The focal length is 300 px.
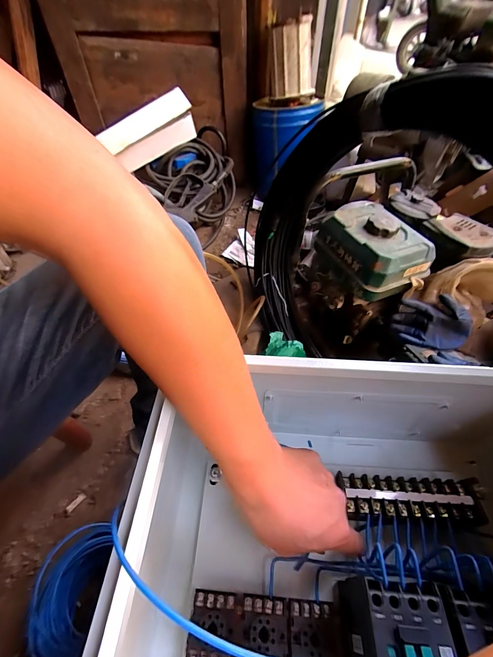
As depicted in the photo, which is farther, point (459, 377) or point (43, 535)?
point (43, 535)

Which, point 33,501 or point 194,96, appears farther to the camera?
point 194,96

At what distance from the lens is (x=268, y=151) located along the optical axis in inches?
44.16

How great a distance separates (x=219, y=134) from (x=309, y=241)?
0.535 metres

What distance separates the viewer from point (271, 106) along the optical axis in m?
1.037

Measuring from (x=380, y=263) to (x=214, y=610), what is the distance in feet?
2.020

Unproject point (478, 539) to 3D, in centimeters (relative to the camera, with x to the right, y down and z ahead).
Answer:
(24.5, 22.4, 31.4)

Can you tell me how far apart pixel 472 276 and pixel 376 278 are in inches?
9.70

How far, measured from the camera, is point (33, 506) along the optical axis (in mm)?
574

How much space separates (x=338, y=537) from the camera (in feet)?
0.806

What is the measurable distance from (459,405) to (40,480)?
742mm

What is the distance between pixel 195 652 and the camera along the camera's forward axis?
25.8 centimetres

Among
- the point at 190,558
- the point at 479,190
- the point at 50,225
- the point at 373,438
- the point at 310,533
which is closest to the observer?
the point at 50,225

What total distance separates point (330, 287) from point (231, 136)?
88.3cm

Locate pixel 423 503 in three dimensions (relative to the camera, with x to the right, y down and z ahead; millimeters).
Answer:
(187, 185, 314)

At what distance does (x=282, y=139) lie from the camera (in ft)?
3.488

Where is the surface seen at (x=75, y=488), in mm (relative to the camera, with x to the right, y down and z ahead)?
(-348, 326, 602)

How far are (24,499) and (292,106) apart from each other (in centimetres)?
133.0

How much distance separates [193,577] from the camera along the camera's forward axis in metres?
0.313

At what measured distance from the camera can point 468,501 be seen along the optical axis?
0.315 m

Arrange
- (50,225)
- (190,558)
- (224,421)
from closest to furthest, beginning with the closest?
1. (50,225)
2. (224,421)
3. (190,558)

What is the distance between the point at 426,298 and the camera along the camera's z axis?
0.697m

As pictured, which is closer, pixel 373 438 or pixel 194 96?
pixel 373 438
